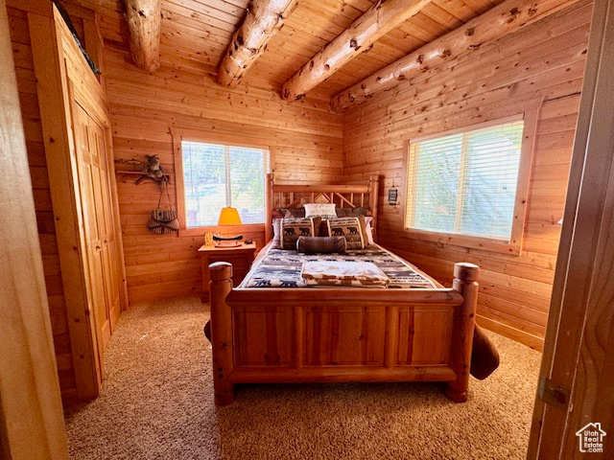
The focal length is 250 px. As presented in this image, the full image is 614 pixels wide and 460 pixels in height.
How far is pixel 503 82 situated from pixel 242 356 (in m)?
3.04

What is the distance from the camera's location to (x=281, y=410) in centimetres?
148

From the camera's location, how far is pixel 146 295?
3.00 meters

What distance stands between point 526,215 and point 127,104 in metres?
4.05

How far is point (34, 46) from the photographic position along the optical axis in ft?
4.14

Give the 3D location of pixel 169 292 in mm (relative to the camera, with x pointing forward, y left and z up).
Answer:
(3129, 1710, -780)

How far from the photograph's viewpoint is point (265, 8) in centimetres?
186

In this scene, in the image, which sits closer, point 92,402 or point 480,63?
point 92,402

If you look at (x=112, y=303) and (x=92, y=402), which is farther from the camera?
(x=112, y=303)

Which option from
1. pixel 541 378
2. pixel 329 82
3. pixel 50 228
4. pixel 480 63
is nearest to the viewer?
pixel 541 378

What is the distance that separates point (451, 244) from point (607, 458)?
2.58 meters

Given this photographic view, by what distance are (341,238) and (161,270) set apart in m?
2.21

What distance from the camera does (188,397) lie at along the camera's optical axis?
1.58m

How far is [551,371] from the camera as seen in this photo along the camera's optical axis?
0.46m

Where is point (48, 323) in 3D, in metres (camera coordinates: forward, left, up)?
(0.39, 0.40, -0.14)

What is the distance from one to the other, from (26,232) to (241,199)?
322cm

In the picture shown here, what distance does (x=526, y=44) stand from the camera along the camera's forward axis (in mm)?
2057

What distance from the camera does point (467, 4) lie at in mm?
2041

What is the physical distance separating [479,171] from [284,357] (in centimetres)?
246

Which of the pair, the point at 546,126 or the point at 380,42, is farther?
the point at 380,42

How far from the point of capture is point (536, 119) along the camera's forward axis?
2.01 metres

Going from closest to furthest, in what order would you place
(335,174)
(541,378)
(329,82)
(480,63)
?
(541,378) < (480,63) < (329,82) < (335,174)

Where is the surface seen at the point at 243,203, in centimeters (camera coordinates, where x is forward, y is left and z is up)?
(352, 89, 37)
